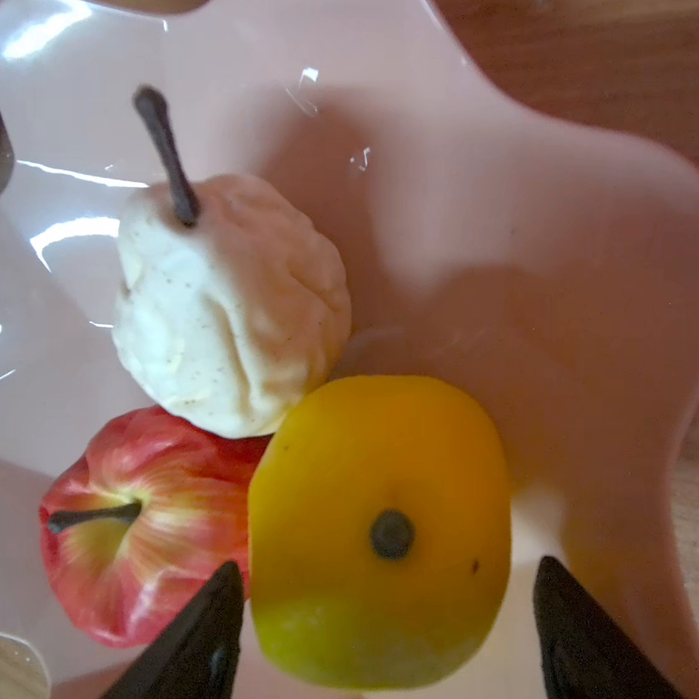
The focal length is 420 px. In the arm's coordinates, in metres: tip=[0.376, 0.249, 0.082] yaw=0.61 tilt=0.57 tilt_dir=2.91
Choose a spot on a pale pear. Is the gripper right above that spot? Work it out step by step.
Pale pear: at (228, 304)
Where the gripper would land: (385, 579)
Offset right in the image ≈ -0.027 m
Offset up in the image ≈ 0.058 m
Image right, in the arm's axes = (cos(yaw), sin(yaw)) = (cos(0.61), sin(0.61)) = (0.820, 0.573)
Image up, in the arm's axes = (-sin(yaw), cos(yaw)) = (-0.573, 0.820)
Move = offset right × image right + offset up × image up = -0.027 × (0.820, 0.573) + 0.058 × (-0.573, 0.820) = (-0.055, 0.032) m
Target = tip + move = (0.376, 0.249) + (-0.055, 0.032) = (0.321, 0.281) m
Distance to move = √((-0.055)² + 0.032²) = 0.064 m
Lined up (within 0.02 m)? 0.064 ≥ 0.02, so no
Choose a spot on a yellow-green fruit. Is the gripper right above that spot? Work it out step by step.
Yellow-green fruit: at (375, 497)
Where the gripper would land: (385, 579)
Offset right in the image ≈ 0.008 m, ignoring height (the point only appears left of the landing spot because of the viewpoint)
Offset up in the image ≈ 0.027 m
Image right, in the arm's axes = (cos(yaw), sin(yaw)) = (cos(0.61), sin(0.61)) = (0.820, 0.573)
Image up, in the arm's axes = (-sin(yaw), cos(yaw)) = (-0.573, 0.820)
Move = offset right × image right + offset up × image up = 0.008 × (0.820, 0.573) + 0.027 × (-0.573, 0.820) = (-0.009, 0.027) m
Target = tip + move = (0.376, 0.249) + (-0.009, 0.027) = (0.367, 0.276) m
Distance to move = √((-0.009)² + 0.027²) = 0.028 m
Lined up (within 0.02 m)? 0.028 ≥ 0.02, so no
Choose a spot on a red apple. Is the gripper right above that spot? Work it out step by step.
Red apple: at (144, 528)
Where the gripper would land: (385, 579)
Offset right in the image ≈ -0.062 m
Offset up in the image ≈ 0.004 m
Image right, in the arm's axes = (cos(yaw), sin(yaw)) = (cos(0.61), sin(0.61)) = (0.820, 0.573)
Image up, in the arm's axes = (-sin(yaw), cos(yaw)) = (-0.573, 0.820)
Move = offset right × image right + offset up × image up = -0.062 × (0.820, 0.573) + 0.004 × (-0.573, 0.820) = (-0.053, -0.032) m
Target = tip + move = (0.376, 0.249) + (-0.053, -0.032) = (0.323, 0.217) m
Distance to move = √((-0.053)² + (-0.032)²) = 0.062 m
Lined up (within 0.02 m)? 0.062 ≥ 0.02, so no
